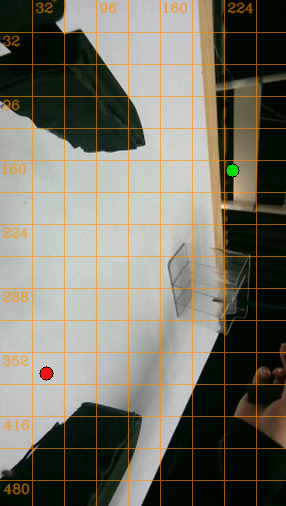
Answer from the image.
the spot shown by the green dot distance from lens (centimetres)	220.6
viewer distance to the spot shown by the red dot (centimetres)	23.0
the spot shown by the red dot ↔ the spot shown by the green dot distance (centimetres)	229.8
